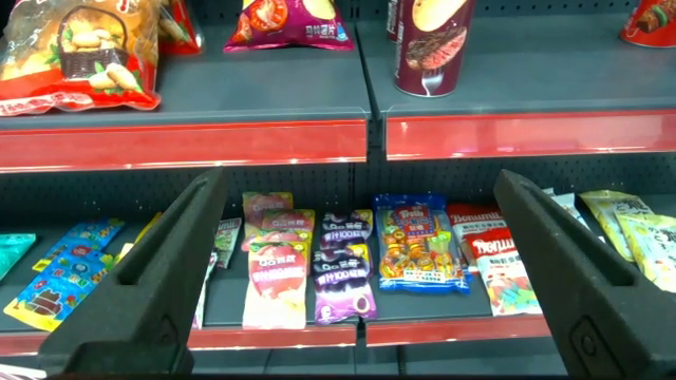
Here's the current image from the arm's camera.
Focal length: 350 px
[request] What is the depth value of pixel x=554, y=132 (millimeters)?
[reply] 329 mm.
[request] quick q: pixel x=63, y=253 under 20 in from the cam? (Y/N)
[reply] N.
